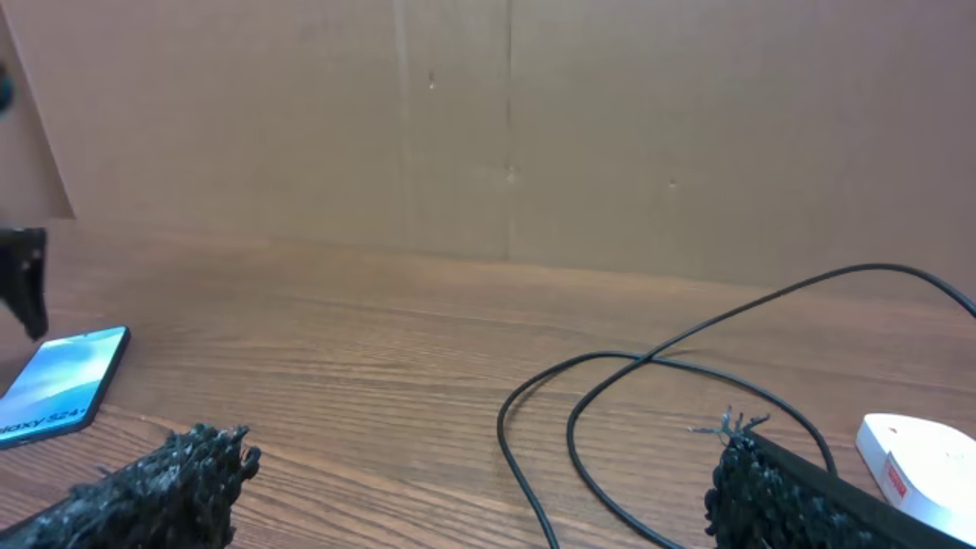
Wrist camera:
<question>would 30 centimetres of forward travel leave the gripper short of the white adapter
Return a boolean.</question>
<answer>False</answer>
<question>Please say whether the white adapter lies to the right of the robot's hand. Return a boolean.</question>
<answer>True</answer>
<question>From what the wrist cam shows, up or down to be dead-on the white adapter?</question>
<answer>down</answer>
